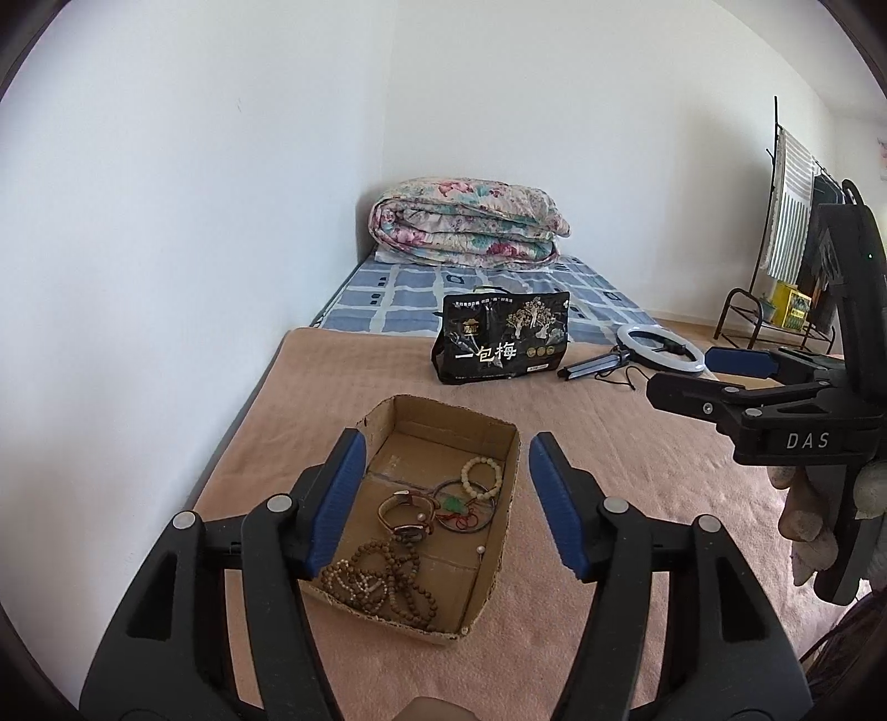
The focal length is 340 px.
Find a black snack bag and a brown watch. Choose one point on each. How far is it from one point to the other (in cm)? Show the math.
Black snack bag: pixel (502, 344), depth: about 56.9 cm
Brown watch: pixel (405, 513), depth: about 33.5 cm
Offset across the image: about 23.1 cm
Depth offset = 56.9 - 33.5 = 23.4 cm
Total distance = sqrt(offset across the image^2 + depth offset^2) = sqrt(23.1^2 + 23.4^2) = 32.9 cm
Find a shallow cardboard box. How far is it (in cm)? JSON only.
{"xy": [502, 444], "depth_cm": 40.5}
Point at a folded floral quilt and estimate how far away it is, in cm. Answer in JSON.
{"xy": [466, 222], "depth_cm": 118.5}
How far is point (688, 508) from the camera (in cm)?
33.4
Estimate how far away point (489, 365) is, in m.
0.572
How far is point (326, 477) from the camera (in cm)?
9.0
